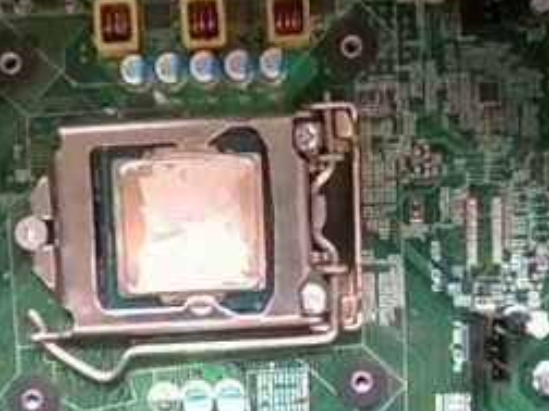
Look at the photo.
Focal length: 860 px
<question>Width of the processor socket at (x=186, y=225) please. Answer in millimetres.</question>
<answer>51</answer>
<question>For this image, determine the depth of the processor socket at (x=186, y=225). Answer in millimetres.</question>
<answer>188</answer>
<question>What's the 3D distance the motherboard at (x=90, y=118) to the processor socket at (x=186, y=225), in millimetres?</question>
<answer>32</answer>
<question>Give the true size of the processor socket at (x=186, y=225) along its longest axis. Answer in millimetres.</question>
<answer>74</answer>
